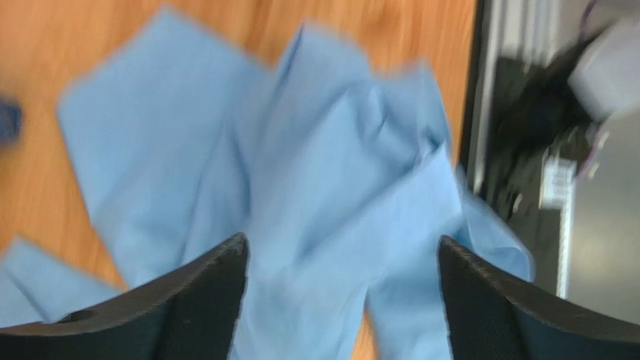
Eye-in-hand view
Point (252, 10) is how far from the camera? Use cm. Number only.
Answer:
43.1
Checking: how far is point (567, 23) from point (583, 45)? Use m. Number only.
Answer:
0.195
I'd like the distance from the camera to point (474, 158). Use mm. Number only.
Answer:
441
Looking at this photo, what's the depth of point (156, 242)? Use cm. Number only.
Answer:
39.0
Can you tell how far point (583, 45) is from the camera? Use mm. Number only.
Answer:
319
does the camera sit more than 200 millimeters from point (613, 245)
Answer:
yes
